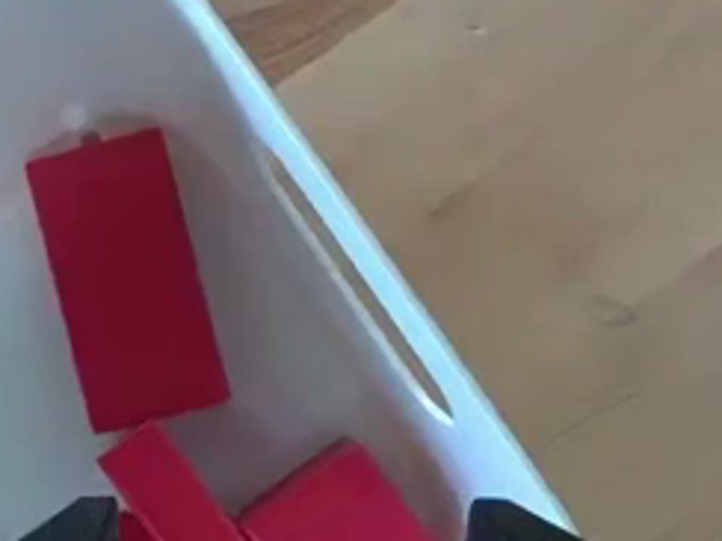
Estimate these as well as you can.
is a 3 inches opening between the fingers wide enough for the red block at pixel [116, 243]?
yes

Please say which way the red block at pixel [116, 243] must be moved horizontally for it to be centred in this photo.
right

